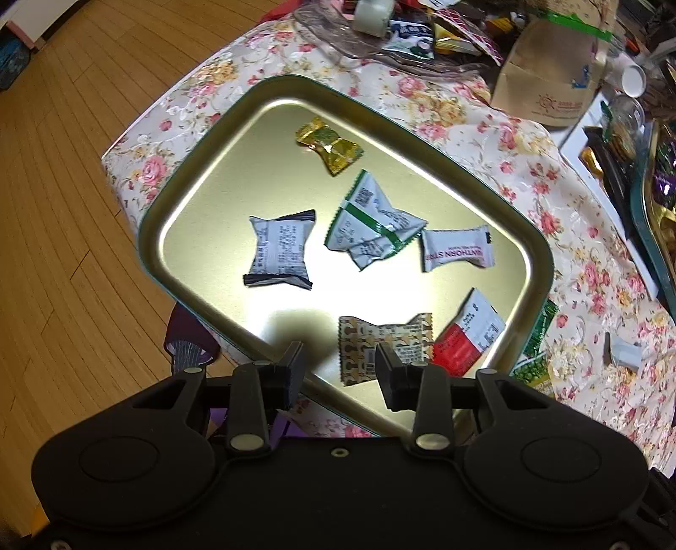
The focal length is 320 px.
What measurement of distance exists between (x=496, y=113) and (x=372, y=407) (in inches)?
11.10

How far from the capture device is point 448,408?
7.3 cm

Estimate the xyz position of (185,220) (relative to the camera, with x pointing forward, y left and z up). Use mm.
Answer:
(232, 127, 45)

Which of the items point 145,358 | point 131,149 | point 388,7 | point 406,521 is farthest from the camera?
point 145,358

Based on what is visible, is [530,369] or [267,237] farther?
[530,369]

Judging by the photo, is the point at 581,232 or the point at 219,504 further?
the point at 581,232

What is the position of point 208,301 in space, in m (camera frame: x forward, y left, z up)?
(0.229, 0.104, -0.020)

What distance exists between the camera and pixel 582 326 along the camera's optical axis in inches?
9.75

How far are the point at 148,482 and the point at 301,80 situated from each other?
27.9cm

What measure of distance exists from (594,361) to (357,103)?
0.343m

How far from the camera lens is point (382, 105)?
0.837 feet

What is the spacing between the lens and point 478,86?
0.830 feet

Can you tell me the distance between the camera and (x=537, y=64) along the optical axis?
0.670ft

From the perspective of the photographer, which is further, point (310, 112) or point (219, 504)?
point (310, 112)

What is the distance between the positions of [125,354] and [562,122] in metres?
0.786

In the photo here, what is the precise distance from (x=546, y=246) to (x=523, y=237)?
0.084 ft

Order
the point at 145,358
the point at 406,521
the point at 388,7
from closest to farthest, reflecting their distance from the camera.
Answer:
the point at 406,521 < the point at 388,7 < the point at 145,358

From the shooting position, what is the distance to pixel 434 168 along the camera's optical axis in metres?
0.246

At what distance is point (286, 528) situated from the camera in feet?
0.125

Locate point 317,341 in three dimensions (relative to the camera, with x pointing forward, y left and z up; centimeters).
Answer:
(23.3, 1.8, -4.9)

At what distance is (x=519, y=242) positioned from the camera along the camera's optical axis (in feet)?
0.817

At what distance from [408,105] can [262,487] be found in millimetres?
296

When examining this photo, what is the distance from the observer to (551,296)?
0.819ft
